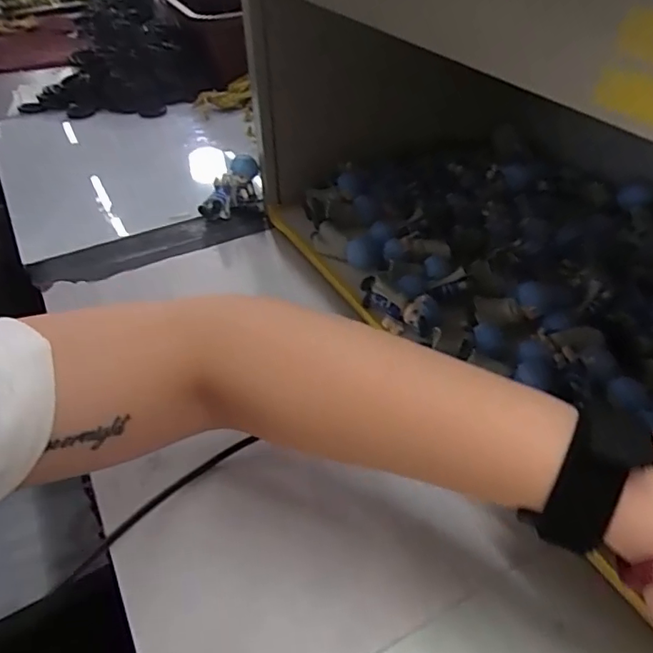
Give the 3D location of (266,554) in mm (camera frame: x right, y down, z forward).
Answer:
(-35, 131, 317)

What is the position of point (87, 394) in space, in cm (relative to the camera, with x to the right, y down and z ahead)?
(-10.5, 3.0, 24.3)

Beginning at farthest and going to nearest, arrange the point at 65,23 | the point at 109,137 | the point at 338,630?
the point at 65,23, the point at 109,137, the point at 338,630

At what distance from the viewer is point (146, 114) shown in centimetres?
73.9

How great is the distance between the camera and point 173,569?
31.0 centimetres

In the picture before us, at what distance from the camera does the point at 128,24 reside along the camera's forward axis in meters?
0.899

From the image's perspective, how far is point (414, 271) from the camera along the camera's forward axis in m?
0.446

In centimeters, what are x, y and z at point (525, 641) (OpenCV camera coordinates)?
(10.0, 15.8, 27.7)

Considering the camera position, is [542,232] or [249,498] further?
[542,232]

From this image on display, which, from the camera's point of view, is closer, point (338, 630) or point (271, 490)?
point (338, 630)

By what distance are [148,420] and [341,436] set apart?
0.088m

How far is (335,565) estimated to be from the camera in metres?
0.309

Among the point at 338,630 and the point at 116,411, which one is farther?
the point at 338,630

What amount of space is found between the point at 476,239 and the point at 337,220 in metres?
0.129

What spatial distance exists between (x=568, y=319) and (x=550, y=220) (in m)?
0.135

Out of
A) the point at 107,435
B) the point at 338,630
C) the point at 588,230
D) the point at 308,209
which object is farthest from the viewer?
the point at 308,209

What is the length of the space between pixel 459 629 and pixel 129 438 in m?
0.190

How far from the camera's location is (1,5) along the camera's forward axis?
110.3 centimetres

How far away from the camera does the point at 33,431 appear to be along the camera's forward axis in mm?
219

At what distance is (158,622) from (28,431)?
138mm

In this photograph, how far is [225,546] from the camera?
1.049 ft

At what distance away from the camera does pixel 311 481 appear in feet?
1.123

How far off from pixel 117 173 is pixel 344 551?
2.341 ft
